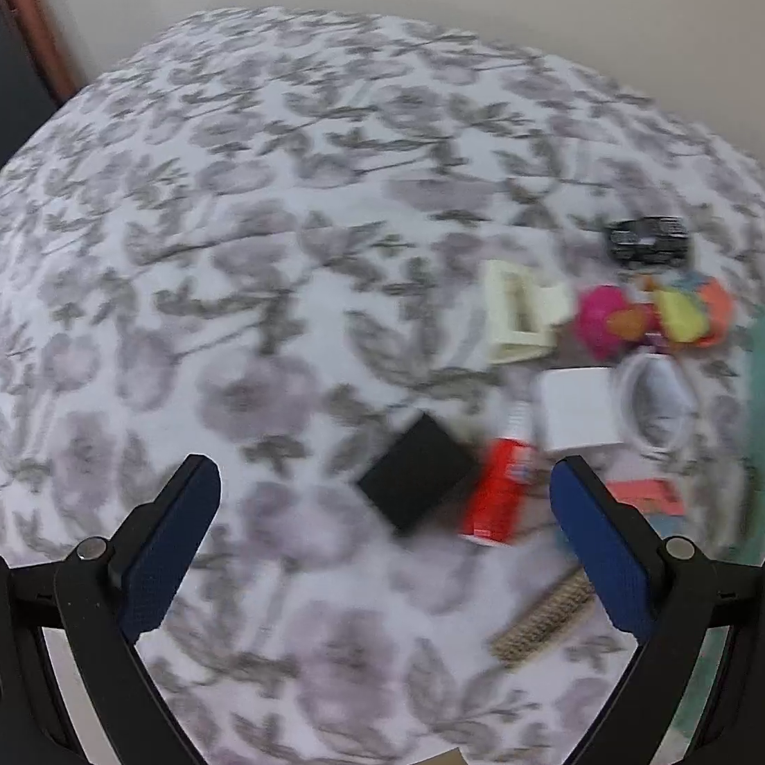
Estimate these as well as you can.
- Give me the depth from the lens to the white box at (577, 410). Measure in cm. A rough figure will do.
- About 20 centimetres
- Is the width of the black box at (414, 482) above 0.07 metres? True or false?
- False
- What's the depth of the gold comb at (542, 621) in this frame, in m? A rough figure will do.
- About 0.16 metres
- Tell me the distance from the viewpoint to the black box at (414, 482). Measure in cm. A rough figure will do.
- About 18 centimetres
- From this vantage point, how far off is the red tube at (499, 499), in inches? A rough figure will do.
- About 7 inches
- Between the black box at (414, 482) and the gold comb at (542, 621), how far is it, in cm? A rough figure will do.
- About 10 centimetres
